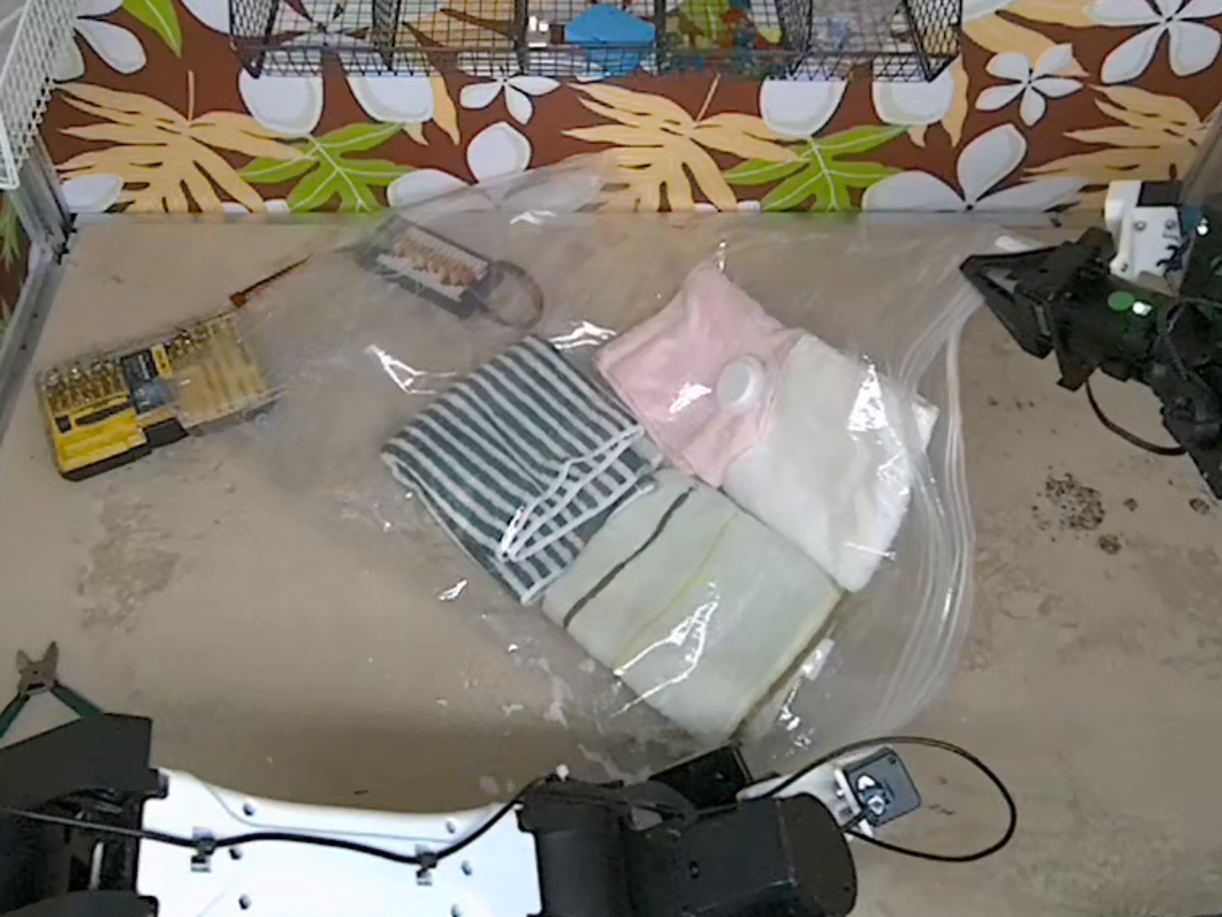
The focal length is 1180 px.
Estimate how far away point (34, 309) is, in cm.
122.7
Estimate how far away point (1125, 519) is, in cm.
102.0
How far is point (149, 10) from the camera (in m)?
1.076
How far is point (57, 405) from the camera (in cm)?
104.7
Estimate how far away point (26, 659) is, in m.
0.931
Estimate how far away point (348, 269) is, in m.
1.192
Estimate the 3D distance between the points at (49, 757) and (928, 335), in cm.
60.5
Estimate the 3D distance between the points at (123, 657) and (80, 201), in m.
0.541
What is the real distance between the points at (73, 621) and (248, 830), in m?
0.567
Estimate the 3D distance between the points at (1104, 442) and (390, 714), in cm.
54.5
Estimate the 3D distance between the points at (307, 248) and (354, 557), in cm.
35.5
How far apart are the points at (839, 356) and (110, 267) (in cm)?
74.3
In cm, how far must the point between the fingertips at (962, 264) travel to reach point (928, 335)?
6.4
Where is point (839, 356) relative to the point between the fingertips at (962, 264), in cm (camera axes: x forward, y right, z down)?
7.6, -7.0, 6.7
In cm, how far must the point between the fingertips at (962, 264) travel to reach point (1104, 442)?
17.2
